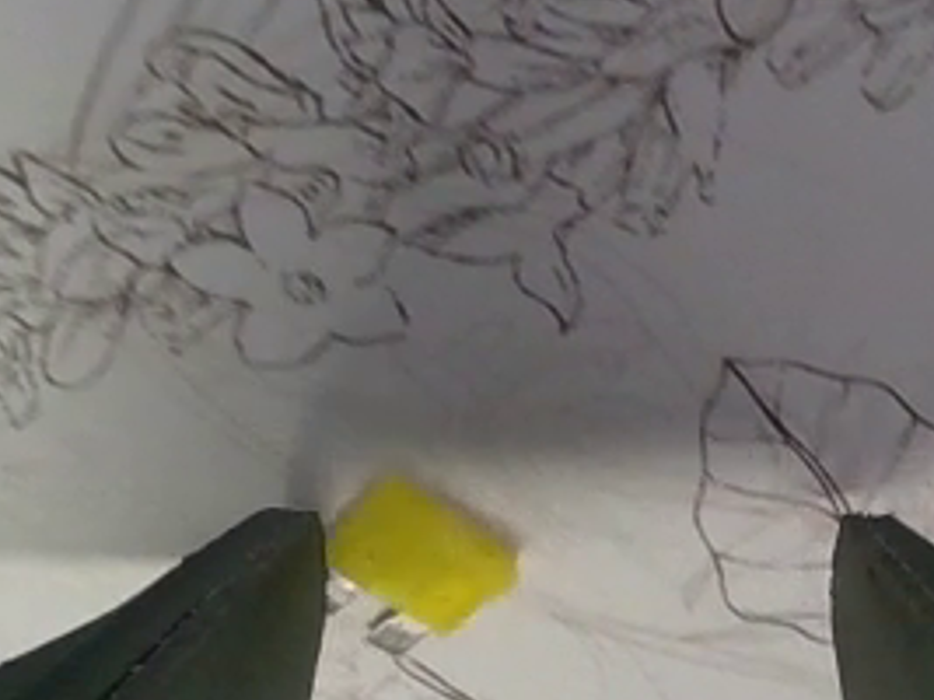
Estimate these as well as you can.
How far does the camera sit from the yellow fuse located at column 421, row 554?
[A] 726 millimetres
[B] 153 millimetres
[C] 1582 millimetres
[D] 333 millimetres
[B] 153 millimetres
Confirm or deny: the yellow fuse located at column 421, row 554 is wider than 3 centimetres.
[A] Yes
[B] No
[B] No
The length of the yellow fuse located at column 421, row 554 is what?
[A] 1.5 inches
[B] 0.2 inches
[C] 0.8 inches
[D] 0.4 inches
[C] 0.8 inches
